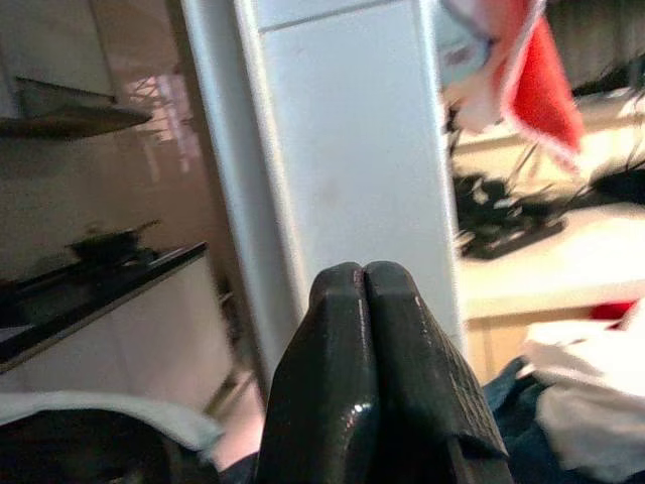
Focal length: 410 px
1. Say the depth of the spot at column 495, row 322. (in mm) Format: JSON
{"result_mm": 636}
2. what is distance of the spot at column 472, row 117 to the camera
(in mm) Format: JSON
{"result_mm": 471}
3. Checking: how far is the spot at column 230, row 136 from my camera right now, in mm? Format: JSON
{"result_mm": 362}
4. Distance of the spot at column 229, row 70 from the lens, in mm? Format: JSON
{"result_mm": 353}
